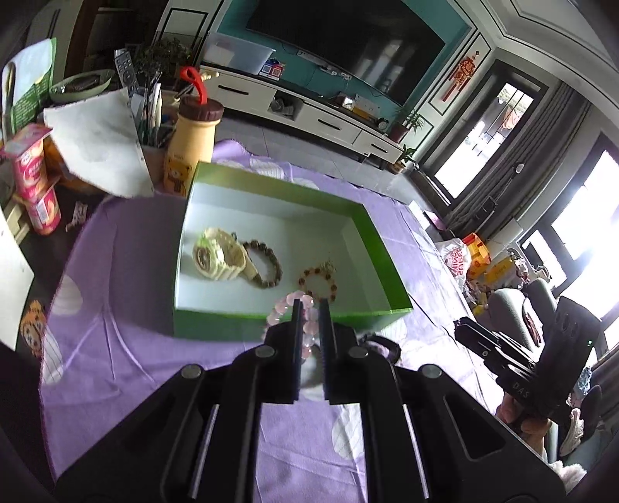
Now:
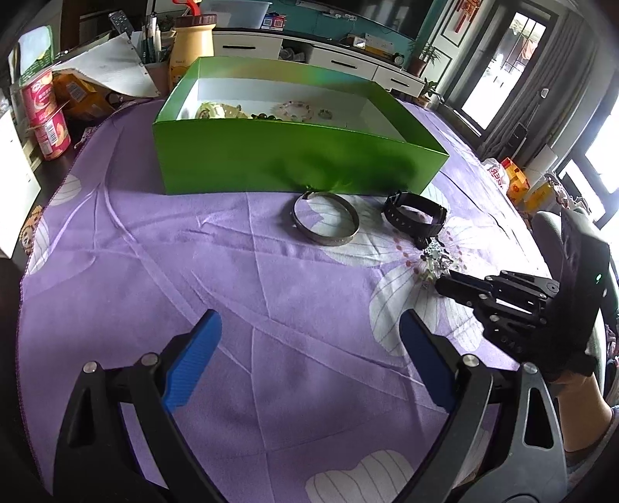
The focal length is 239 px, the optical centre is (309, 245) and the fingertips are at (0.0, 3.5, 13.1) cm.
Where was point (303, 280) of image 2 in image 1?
[288, 416]
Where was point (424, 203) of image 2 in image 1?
[384, 340]
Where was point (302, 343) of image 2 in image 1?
[287, 456]
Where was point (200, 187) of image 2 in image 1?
[206, 339]
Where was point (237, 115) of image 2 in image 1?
[233, 245]
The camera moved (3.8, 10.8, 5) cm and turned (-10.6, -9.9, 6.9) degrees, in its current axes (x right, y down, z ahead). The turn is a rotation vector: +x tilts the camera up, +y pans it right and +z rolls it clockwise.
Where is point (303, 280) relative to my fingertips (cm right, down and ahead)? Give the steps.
In image 1: (288, 416)
Lens distortion: too large to triangulate
Depth by eye ~ 17.1 cm
Right of the camera = (x - centre x) * depth / focal length = (303 - 309) * 17.1 / 239 = -0.4 cm
Down from the camera = (y - centre y) * depth / focal length = (280 - 245) * 17.1 / 239 = 2.5 cm
From the fingertips = (right, down, depth) - fingertips = (-0.4, 2.5, 17.1) - (0.0, 3.5, 13.1) = (-0.4, -1.0, 4.0) cm
Would closing now pinch that exact spot? no
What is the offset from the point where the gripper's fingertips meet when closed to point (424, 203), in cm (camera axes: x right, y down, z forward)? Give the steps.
In image 1: (384, 340)
Lens distortion: too large to triangulate
Depth by eye ~ 24.3 cm
Right of the camera ~ 12.9 cm
Down from the camera ~ -4.7 cm
From the fingertips = (right, down, depth) - fingertips = (12.9, -4.7, 24.3) - (0.0, 3.5, 13.1) = (12.9, -8.2, 11.2) cm
Would closing now pinch that exact spot? no
